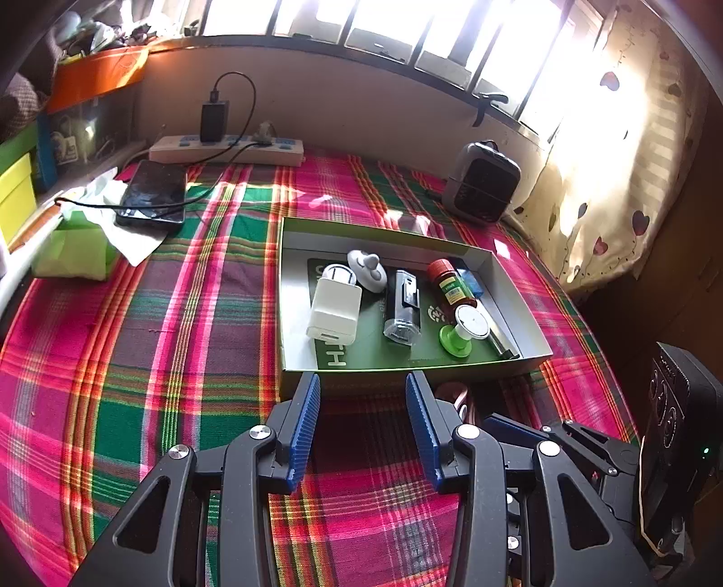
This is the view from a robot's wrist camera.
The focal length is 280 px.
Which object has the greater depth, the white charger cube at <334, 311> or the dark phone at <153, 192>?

dark phone

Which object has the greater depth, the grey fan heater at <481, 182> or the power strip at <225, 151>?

grey fan heater

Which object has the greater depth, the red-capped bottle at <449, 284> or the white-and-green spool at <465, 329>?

red-capped bottle

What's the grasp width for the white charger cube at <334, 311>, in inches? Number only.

1.3

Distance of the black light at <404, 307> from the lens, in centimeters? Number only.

21.5

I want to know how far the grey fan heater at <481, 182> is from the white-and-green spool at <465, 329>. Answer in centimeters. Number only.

30.9

